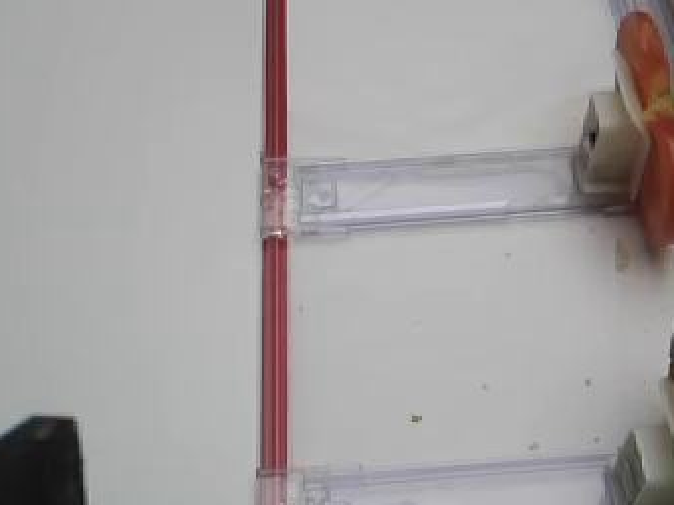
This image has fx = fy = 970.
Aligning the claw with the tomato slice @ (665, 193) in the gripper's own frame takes 0.097 meters right and 0.034 meters down.
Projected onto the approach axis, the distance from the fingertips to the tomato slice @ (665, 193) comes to 0.224 meters.
